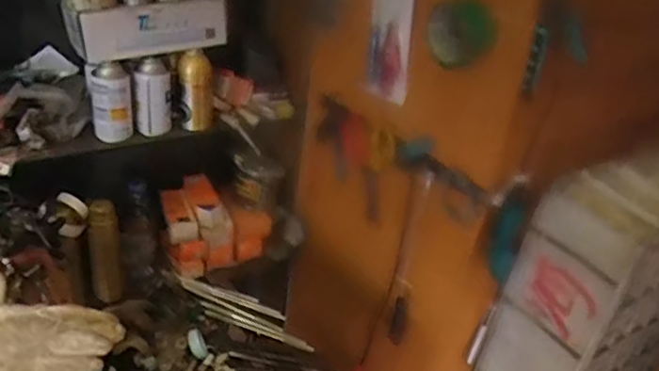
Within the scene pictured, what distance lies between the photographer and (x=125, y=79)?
1.005 metres

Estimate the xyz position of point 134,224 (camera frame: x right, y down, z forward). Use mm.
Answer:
(-417, 83, 1245)

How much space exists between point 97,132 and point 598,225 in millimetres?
837

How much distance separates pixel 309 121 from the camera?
117.6cm

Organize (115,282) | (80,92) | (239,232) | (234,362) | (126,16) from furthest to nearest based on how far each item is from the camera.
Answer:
(239,232)
(115,282)
(80,92)
(126,16)
(234,362)

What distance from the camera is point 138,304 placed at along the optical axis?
85.8 centimetres

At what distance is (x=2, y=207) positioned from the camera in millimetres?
940

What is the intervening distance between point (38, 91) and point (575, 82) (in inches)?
34.65

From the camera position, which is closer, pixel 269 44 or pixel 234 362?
pixel 234 362

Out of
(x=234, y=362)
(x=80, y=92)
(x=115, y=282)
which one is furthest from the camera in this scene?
(x=115, y=282)

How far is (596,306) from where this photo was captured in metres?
0.942

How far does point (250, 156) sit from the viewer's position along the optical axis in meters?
1.280

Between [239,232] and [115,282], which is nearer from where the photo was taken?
[115,282]

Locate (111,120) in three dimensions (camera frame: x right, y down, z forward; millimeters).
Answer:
(-376, -111, 1005)

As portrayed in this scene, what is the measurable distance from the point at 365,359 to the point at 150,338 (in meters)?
0.552

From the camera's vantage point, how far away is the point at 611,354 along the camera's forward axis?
1.083 metres

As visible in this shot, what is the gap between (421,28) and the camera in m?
0.841

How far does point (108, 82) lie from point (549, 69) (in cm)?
70.5

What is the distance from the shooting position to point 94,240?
1075 mm

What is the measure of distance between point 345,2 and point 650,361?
99.2cm

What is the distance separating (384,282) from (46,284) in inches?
23.46

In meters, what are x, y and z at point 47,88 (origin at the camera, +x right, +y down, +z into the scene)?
(-0.485, -0.166, 1.002)

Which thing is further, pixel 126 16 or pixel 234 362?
pixel 126 16
